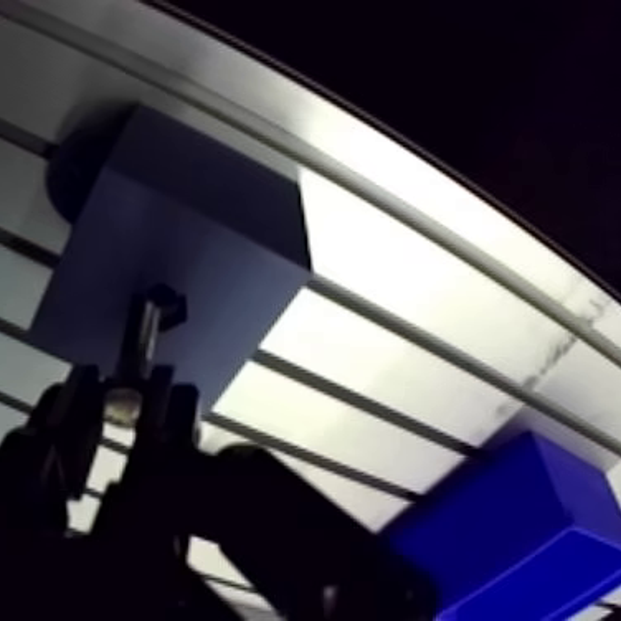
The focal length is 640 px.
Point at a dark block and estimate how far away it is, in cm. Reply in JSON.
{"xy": [192, 227], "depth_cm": 19.5}
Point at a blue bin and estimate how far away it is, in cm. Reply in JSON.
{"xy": [516, 537], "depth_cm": 30.7}
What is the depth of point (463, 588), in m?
0.321
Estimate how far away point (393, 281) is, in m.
0.285
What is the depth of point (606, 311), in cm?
29.0
